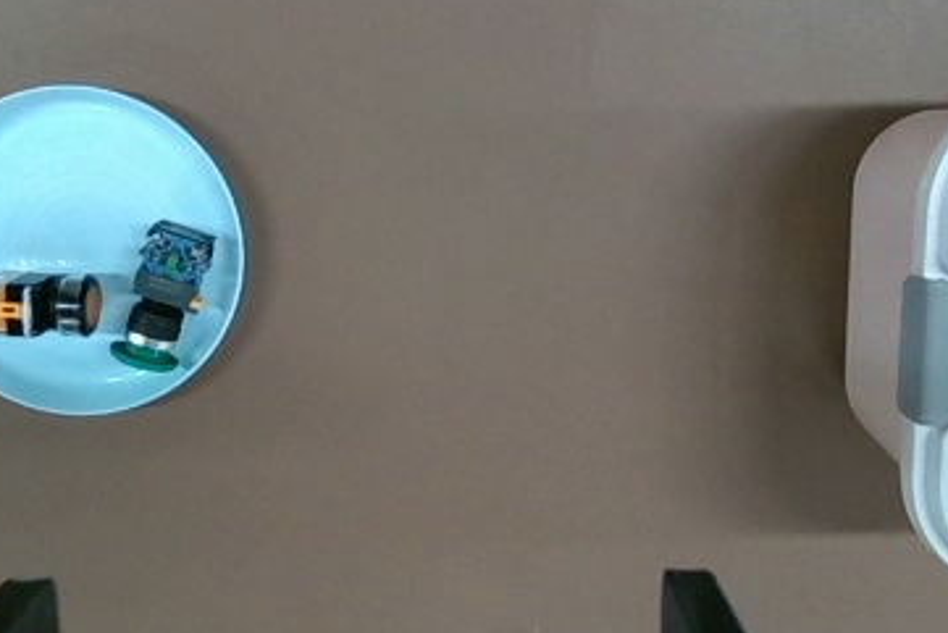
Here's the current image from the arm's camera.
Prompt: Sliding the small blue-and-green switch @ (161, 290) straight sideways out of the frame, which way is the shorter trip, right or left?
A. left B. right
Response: A

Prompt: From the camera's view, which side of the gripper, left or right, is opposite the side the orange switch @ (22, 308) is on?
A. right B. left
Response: A

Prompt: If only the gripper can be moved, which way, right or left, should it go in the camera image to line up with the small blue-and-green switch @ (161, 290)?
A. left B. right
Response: A

